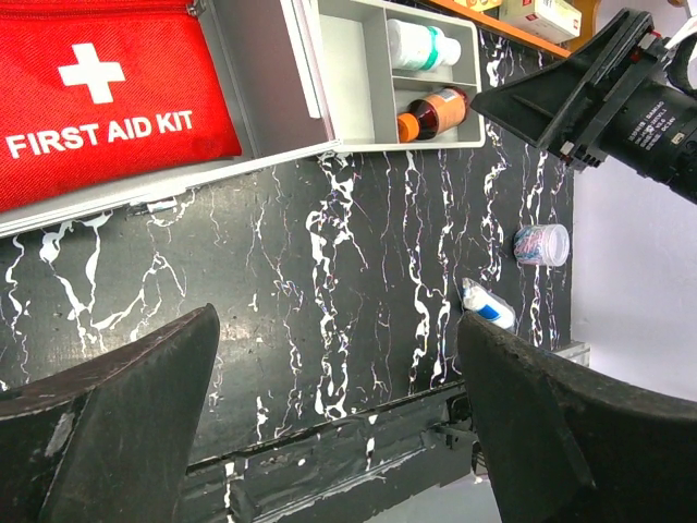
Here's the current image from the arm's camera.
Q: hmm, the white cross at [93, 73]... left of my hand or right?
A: Left
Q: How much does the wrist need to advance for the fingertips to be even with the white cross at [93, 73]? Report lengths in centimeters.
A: 18.1cm
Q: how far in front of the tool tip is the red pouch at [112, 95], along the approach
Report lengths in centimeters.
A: 17.7cm
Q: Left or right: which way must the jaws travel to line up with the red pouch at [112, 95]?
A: Left
